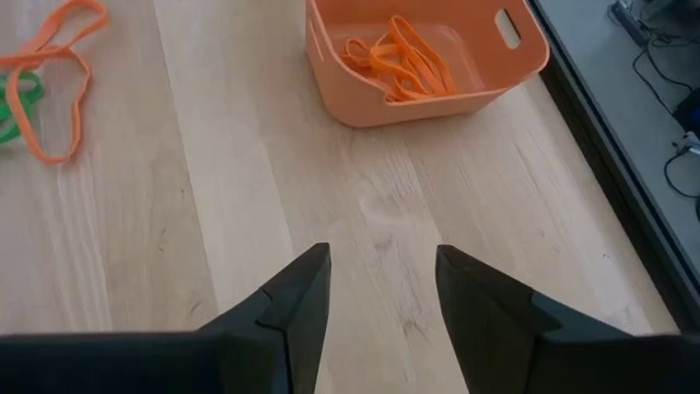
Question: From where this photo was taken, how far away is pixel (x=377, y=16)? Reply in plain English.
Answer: I'd estimate 265 millimetres.

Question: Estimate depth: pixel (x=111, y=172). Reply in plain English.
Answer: Pixel (x=111, y=172) sits about 192 millimetres away.

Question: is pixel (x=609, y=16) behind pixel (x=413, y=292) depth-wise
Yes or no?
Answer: yes

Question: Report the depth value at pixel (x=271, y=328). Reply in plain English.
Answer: Roughly 58 millimetres from the viewpoint.

